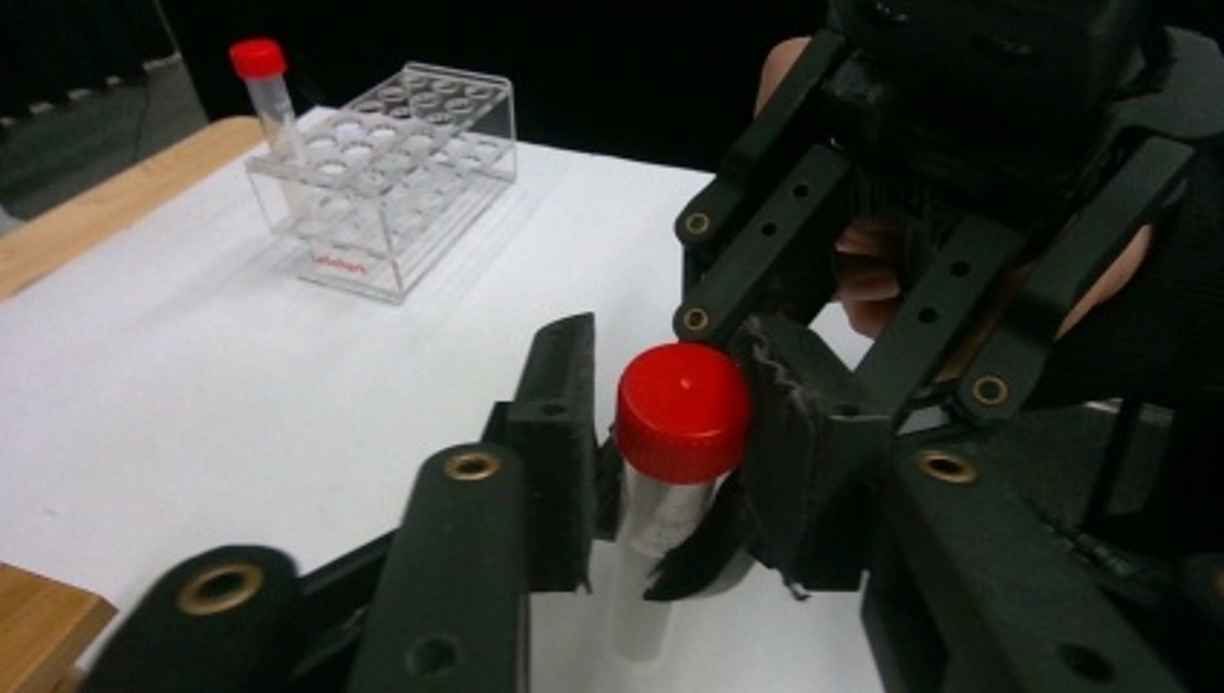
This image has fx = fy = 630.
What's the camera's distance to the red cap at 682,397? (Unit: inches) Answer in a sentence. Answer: The z-distance from the camera to the red cap at 682,397 is 3.5 in.
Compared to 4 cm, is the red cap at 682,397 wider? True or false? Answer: False
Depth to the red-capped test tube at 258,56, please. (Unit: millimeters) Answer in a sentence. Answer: The estimated depth of the red-capped test tube at 258,56 from the camera is 287 mm.
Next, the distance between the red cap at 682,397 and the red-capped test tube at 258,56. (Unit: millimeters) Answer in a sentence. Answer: As the crow flies, the red cap at 682,397 to the red-capped test tube at 258,56 is 298 mm.
